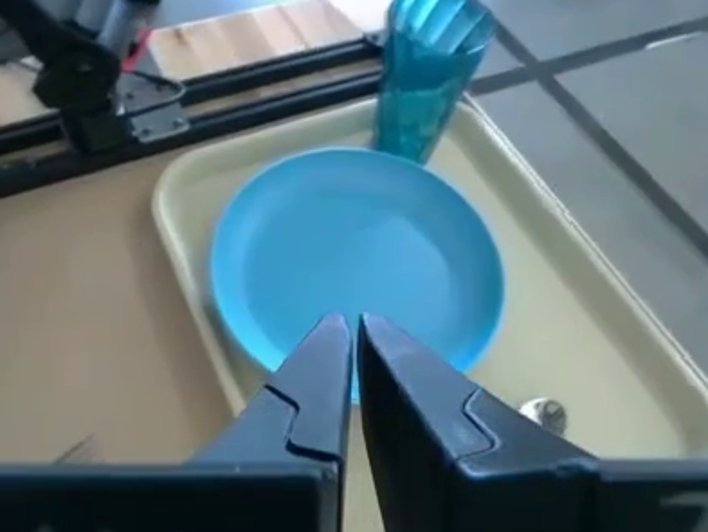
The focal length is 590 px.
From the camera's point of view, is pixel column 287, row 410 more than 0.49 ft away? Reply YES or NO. NO
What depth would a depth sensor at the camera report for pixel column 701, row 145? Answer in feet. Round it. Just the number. 7
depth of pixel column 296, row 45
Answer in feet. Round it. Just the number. 2
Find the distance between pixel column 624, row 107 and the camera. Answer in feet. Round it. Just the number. 7
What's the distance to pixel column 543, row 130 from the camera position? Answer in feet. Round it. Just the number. 7
